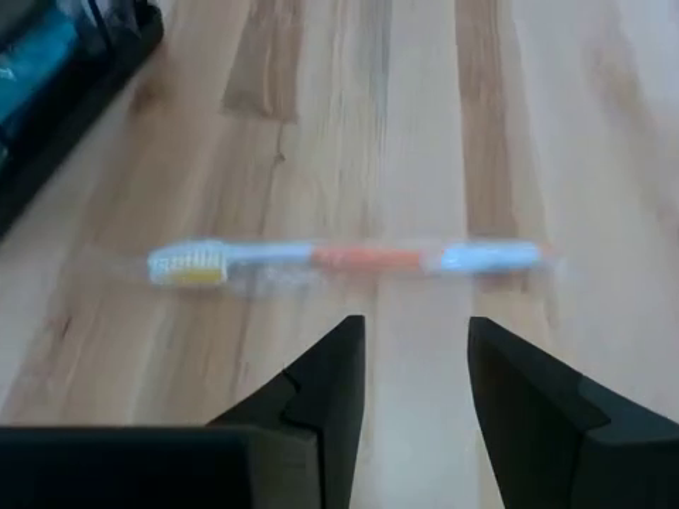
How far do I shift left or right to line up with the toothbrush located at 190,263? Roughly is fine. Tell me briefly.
9cm left, roughly.
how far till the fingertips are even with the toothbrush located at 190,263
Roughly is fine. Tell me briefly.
About 8cm, forward only.
